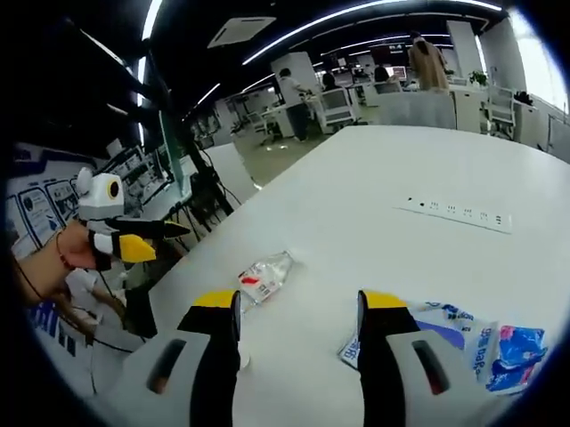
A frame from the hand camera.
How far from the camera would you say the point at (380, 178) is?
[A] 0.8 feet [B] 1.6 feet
B
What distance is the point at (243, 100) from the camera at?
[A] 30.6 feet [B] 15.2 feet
B
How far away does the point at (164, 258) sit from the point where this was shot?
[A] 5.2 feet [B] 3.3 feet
A
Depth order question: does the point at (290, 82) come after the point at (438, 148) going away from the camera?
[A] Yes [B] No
A
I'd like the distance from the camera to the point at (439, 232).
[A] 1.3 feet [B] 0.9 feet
B
